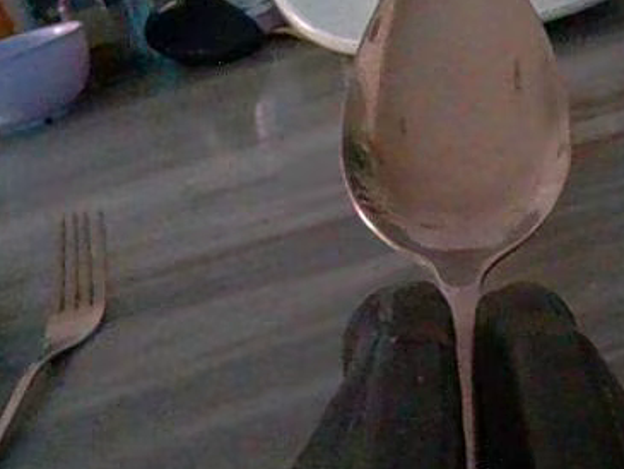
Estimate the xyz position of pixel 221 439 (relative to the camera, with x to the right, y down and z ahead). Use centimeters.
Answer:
(-2.4, 5.5, 18.8)

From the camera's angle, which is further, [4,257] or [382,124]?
[4,257]

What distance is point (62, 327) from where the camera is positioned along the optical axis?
0.273 meters

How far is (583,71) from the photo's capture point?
14.46 inches

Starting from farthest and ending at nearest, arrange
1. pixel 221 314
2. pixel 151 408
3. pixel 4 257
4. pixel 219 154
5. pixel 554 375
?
pixel 219 154, pixel 4 257, pixel 221 314, pixel 151 408, pixel 554 375

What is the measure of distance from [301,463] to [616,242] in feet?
0.576

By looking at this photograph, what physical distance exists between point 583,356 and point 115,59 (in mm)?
709

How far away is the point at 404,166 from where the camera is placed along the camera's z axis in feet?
0.397

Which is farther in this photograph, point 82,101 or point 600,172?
point 82,101

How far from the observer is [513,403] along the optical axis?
7.0 cm

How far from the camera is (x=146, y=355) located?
240mm

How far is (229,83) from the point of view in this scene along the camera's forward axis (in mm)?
571

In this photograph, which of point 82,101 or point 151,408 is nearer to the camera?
point 151,408

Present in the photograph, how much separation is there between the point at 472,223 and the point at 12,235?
0.332 m

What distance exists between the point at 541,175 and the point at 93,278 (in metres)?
0.233

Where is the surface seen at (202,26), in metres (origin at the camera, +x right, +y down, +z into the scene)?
(-0.095, -0.184, 0.648)

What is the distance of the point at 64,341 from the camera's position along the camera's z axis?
26.3 cm

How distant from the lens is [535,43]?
12.4 cm

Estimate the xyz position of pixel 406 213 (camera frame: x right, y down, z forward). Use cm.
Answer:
(1.6, -0.4, 11.9)

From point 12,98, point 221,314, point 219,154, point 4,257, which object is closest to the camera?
point 221,314

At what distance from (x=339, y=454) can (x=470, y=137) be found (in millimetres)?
71

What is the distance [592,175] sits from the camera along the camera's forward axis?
0.259 metres

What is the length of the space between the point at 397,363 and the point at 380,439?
12mm
